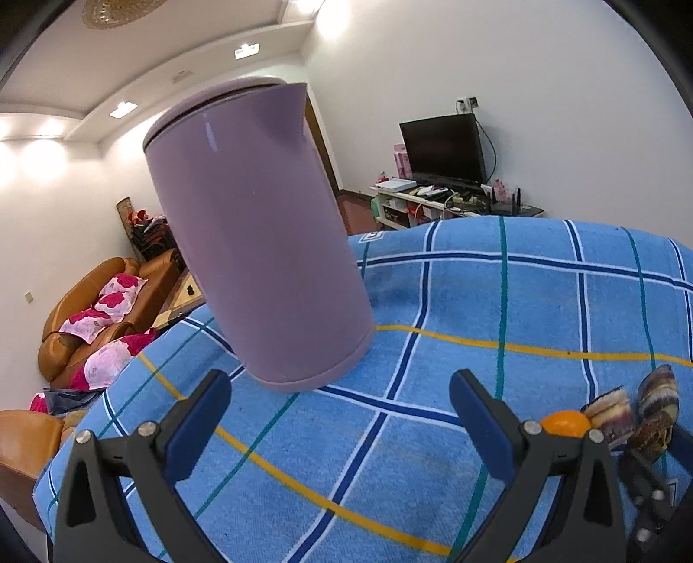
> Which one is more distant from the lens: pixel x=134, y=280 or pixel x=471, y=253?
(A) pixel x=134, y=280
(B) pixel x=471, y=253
(A) pixel x=134, y=280
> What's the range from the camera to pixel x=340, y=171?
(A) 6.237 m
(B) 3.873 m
(B) 3.873 m
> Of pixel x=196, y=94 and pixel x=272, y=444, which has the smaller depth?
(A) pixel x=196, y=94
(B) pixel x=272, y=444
(A) pixel x=196, y=94
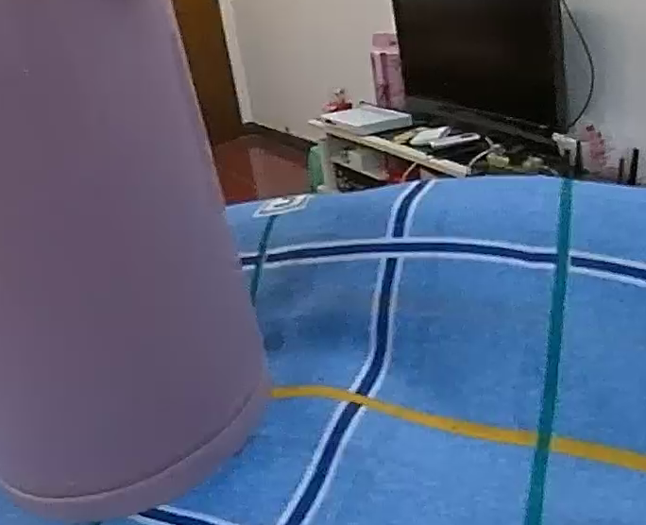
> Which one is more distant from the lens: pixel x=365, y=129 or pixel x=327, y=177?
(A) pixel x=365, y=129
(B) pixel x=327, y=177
(B) pixel x=327, y=177
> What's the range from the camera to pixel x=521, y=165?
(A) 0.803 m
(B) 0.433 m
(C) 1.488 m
(C) 1.488 m
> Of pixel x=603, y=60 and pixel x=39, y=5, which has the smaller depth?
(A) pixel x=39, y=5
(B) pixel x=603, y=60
(A) pixel x=39, y=5
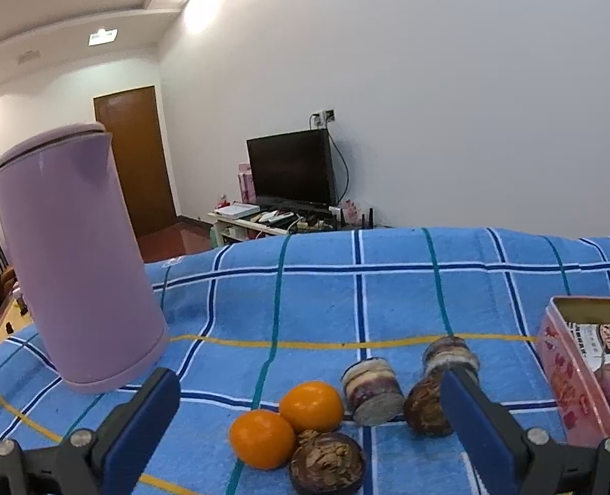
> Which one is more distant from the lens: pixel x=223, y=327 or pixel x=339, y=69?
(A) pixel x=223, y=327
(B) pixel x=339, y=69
(B) pixel x=339, y=69
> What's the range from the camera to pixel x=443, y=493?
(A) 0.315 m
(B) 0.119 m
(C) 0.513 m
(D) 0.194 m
(B) 0.119 m
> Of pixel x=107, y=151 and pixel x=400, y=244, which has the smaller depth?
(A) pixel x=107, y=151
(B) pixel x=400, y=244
(A) pixel x=107, y=151
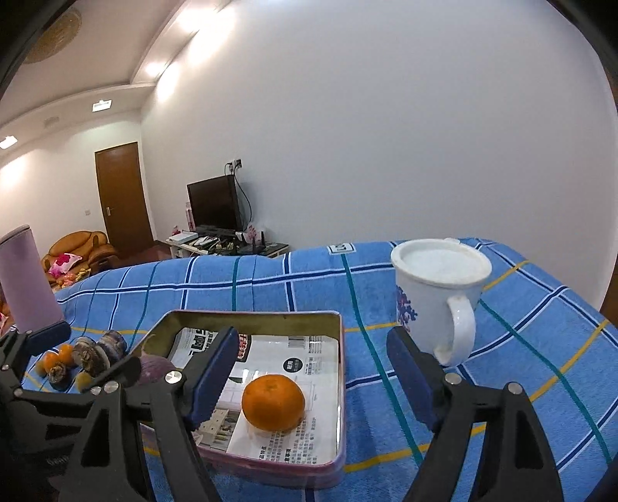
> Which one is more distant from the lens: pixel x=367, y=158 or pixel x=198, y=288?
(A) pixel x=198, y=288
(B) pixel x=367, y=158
(B) pixel x=367, y=158
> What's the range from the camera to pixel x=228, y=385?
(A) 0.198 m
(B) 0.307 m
(A) 0.198 m
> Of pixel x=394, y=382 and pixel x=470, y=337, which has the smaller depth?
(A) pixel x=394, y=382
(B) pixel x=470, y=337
(B) pixel x=470, y=337
